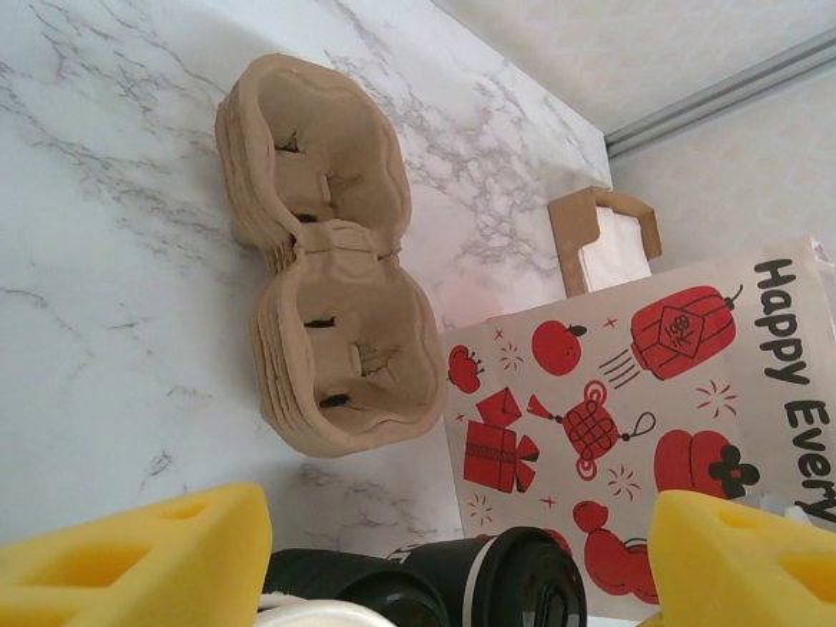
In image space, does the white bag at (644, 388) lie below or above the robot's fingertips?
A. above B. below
A
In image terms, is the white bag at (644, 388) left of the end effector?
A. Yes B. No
B
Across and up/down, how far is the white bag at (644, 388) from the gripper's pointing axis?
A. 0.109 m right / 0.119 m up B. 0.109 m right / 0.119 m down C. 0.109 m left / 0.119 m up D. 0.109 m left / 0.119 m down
B
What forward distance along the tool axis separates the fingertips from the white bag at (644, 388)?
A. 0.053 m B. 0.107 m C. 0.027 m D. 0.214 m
D
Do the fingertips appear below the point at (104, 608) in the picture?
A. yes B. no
B
